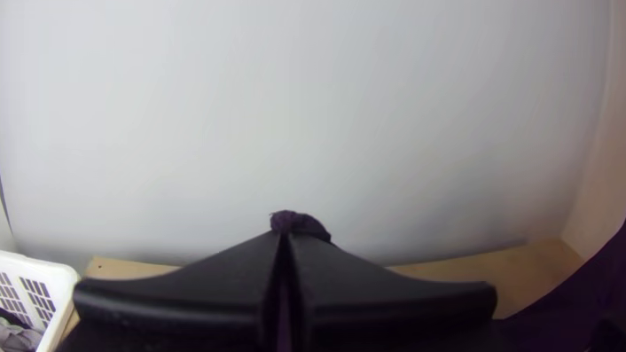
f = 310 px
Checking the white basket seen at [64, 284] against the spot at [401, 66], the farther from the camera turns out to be the spot at [401, 66].
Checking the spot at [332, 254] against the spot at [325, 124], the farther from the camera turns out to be the spot at [325, 124].
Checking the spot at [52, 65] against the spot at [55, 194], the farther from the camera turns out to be the spot at [55, 194].
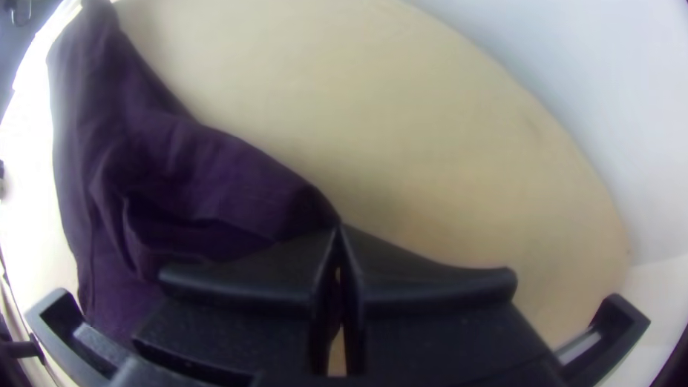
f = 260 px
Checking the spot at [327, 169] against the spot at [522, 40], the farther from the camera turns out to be the spot at [522, 40].
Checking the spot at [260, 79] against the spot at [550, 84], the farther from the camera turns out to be the spot at [550, 84].
